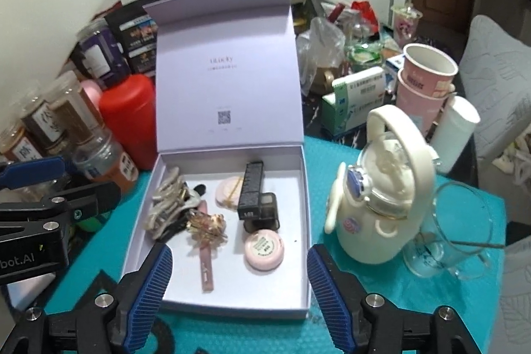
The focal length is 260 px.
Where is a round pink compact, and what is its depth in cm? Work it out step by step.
Pixel: (262, 245)
Edges: (244, 250), (283, 250)
Span in pixels = 283 - 244 = 39 px
Actual span ≈ 4.7 cm
Depth = focal length * actual span / span in pixels = 260 * 4.7 / 39 = 31.3 cm
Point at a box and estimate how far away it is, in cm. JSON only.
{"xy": [360, 93], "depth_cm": 37.7}
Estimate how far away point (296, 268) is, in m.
0.308
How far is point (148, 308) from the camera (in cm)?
8.3
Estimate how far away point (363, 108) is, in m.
0.405
